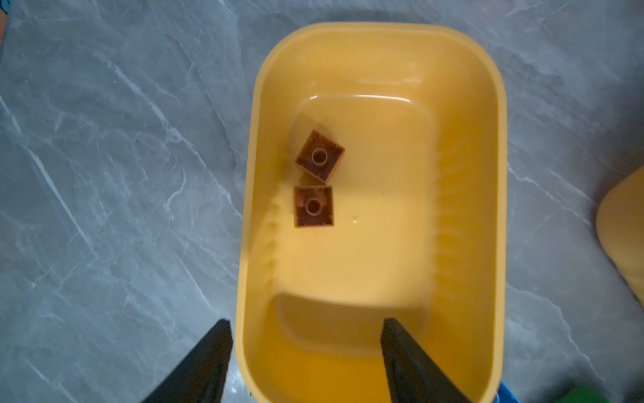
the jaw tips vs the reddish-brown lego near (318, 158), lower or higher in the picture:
lower
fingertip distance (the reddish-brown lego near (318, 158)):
0.131 metres
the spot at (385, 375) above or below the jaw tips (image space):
below
